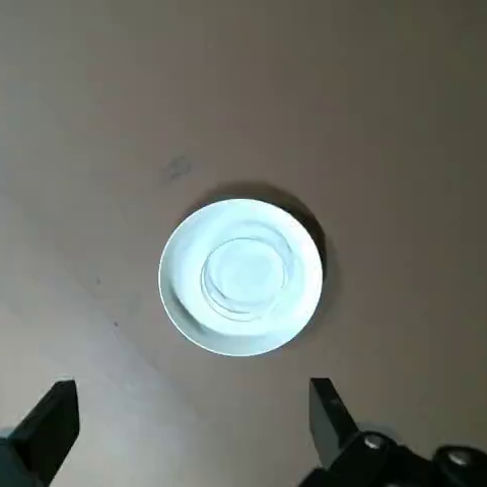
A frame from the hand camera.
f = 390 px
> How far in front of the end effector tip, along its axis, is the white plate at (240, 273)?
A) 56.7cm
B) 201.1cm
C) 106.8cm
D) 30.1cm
D
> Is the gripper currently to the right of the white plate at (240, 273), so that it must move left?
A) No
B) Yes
A
